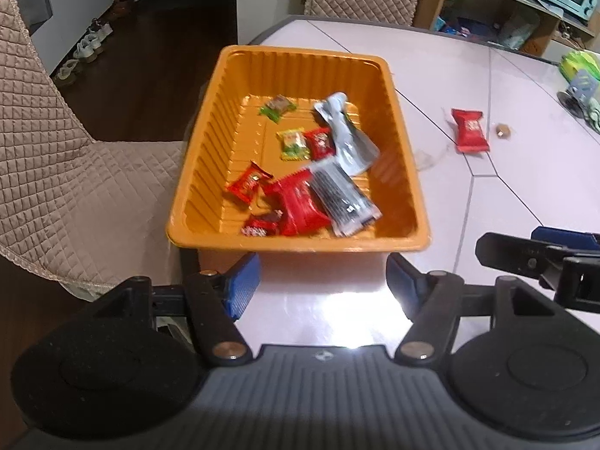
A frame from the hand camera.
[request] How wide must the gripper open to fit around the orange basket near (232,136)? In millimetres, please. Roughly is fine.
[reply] 217 millimeters
